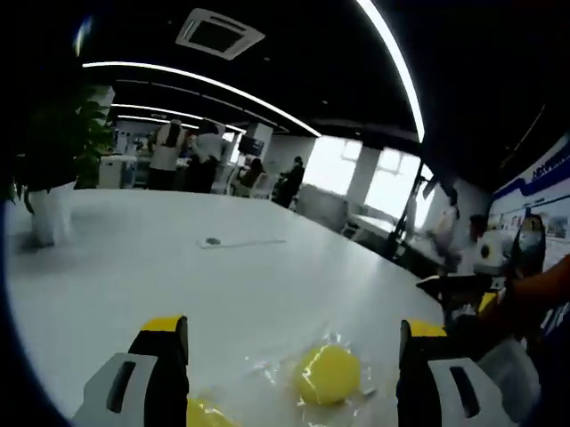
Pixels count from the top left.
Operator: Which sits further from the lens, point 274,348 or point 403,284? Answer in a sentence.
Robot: It's point 403,284.
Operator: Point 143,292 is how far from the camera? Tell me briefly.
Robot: Looks like 8.3in.
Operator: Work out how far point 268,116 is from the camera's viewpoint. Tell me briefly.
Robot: Around 187.1in.
